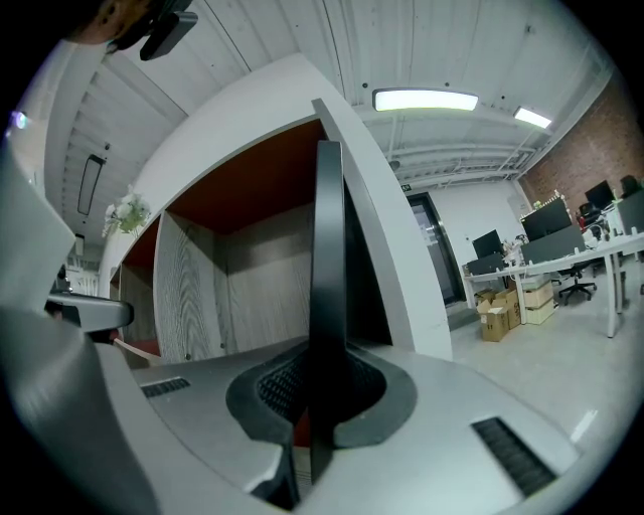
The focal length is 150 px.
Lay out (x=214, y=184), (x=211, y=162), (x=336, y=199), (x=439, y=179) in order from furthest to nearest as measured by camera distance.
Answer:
(x=439, y=179) → (x=211, y=162) → (x=214, y=184) → (x=336, y=199)

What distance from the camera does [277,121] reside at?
0.364 meters

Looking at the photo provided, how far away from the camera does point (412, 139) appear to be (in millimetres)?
1848

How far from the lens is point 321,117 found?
12.2cm

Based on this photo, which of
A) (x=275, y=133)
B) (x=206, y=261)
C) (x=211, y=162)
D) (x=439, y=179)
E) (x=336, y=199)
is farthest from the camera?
(x=439, y=179)

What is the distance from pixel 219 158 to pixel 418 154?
296.4cm

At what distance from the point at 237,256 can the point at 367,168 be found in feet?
0.997

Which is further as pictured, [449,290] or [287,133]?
[449,290]

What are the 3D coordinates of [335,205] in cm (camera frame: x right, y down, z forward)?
(0.8, -3.5, 9.9)

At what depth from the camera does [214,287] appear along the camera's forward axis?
24.3 cm

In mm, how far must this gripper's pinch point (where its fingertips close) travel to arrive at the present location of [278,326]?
152

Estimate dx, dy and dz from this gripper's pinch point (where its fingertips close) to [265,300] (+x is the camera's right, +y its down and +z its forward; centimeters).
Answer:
(-9.2, 2.0, 13.7)

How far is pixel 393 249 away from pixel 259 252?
0.229 meters

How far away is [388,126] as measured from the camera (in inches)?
63.58

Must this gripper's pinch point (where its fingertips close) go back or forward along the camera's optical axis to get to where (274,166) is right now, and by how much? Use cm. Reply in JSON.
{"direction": "forward", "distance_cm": 6.5}

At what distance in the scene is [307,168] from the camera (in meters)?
0.187

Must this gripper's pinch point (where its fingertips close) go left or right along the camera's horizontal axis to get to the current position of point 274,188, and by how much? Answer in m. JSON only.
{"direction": "left", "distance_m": 0.066}

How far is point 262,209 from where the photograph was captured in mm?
250

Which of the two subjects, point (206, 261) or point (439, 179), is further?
point (439, 179)

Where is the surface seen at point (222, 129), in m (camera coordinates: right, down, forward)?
(-0.426, -0.543, 0.458)

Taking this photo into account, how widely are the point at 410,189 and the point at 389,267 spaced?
10.329ft

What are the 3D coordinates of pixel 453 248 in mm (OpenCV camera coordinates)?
(2807, -181, 2707)

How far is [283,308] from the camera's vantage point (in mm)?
234

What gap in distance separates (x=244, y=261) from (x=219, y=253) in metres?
0.059

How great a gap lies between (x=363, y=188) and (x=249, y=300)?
0.254 metres

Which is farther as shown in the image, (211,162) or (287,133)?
(211,162)

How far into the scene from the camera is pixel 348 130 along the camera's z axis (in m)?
0.291
